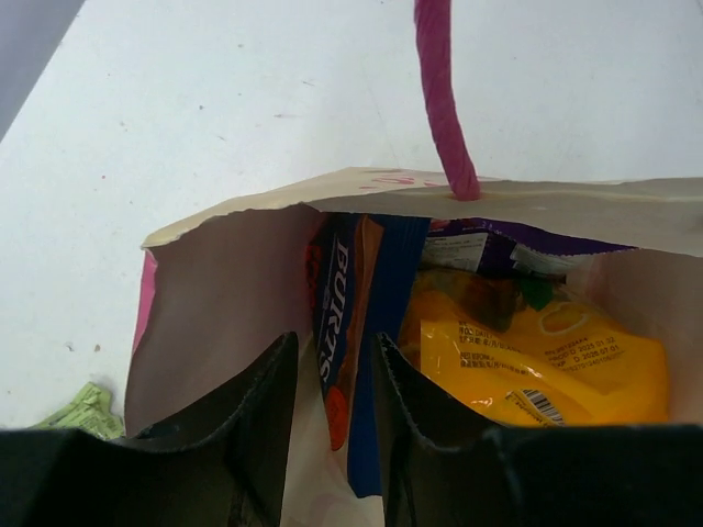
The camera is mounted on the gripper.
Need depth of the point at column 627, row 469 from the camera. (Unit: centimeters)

3.2 centimeters.

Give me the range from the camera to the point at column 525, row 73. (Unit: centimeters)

39.7 centimeters.

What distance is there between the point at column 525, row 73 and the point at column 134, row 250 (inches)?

15.9 inches.

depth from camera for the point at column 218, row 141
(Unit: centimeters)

41.4 centimeters.

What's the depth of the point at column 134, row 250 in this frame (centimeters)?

39.9 centimeters.

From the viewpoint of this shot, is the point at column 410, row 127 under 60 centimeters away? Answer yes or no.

Yes.

